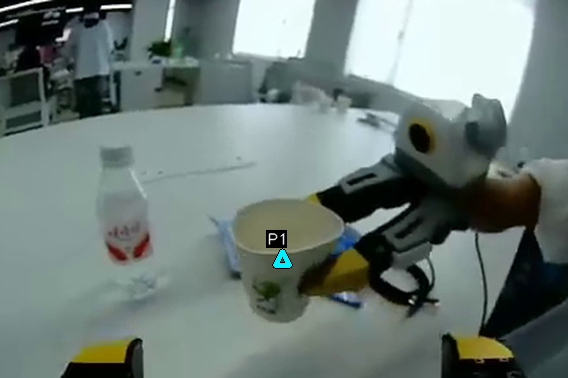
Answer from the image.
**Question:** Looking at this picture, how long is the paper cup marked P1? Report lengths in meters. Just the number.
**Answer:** 0.092

